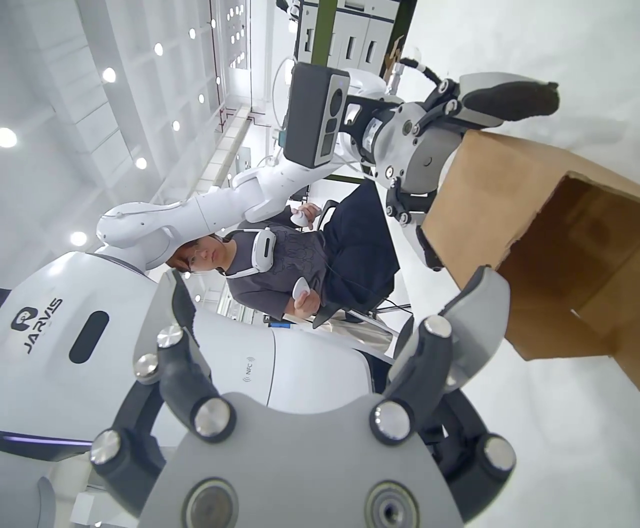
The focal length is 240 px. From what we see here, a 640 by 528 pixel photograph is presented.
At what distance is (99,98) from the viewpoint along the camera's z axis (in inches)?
151.07

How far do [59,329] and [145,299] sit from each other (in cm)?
11.0

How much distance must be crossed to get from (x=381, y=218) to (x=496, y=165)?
1.872ft

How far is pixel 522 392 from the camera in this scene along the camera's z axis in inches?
6.68

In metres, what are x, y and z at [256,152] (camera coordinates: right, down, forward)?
(-1.530, -2.681, 6.414)

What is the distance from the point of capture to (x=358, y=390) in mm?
427

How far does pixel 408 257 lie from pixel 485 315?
0.322 meters

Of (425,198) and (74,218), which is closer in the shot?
(425,198)

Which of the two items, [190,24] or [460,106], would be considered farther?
[190,24]

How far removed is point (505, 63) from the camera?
20.5 cm

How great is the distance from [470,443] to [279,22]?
24.703 feet

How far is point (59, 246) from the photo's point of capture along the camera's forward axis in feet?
11.439

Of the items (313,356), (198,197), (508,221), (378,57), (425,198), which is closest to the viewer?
(508,221)

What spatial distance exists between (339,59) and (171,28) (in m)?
5.831

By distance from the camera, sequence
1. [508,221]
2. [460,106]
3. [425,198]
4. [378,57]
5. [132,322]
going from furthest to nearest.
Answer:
[378,57] → [132,322] → [425,198] → [460,106] → [508,221]

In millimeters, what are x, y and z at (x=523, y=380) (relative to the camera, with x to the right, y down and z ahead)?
(166, 102, 171)

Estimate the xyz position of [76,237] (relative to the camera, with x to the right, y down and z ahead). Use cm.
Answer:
(-389.9, -21.4, 372.5)

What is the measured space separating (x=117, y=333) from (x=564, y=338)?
0.459m

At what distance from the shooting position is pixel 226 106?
697.0 centimetres

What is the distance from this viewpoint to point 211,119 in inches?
257.41

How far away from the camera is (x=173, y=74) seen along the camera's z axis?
5.094 m

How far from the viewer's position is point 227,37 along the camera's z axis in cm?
588.1

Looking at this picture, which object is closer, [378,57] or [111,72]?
[378,57]
